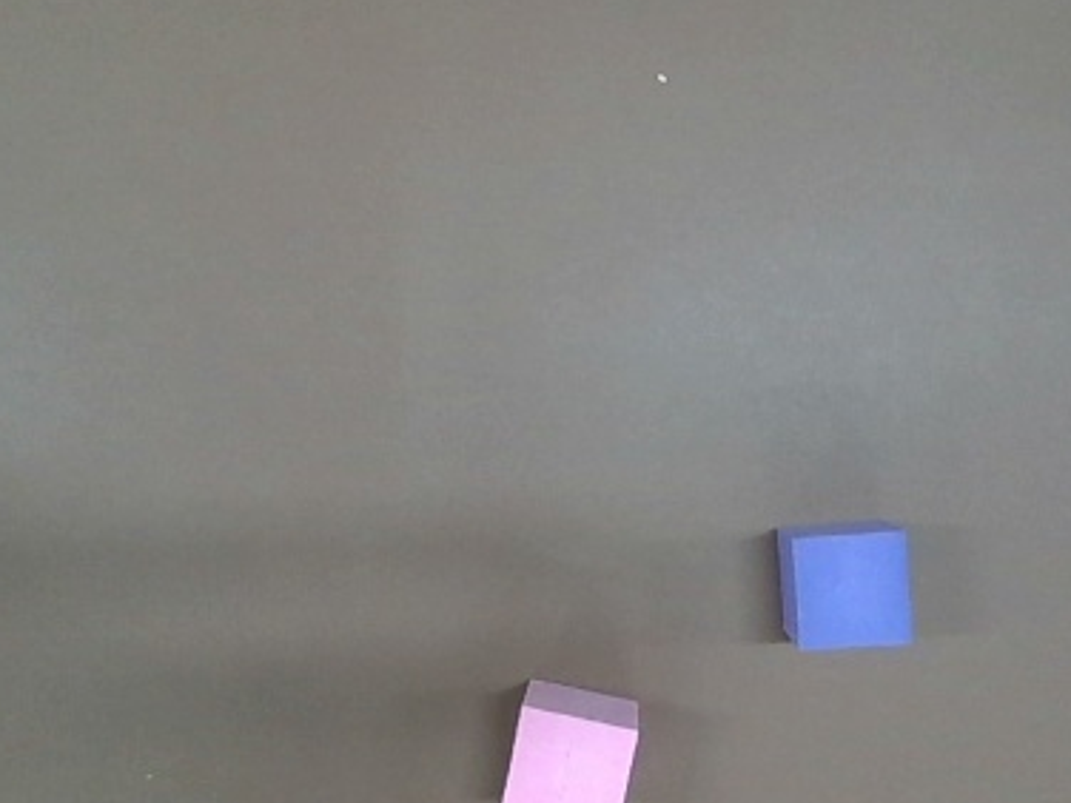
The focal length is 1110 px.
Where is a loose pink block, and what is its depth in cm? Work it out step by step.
Location: (571, 761)
Edges: (510, 747), (630, 771)
Span in the image = √((630 − 510)² + (771 − 747)²) = 122 px
Real span ≈ 6.5 cm
Distance from the camera = focal length × real span ÷ span in the image = 1110 × 6.5 ÷ 122 = 59.1 cm
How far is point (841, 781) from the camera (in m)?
0.64
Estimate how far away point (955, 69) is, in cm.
62.4
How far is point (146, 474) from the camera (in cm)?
63.3
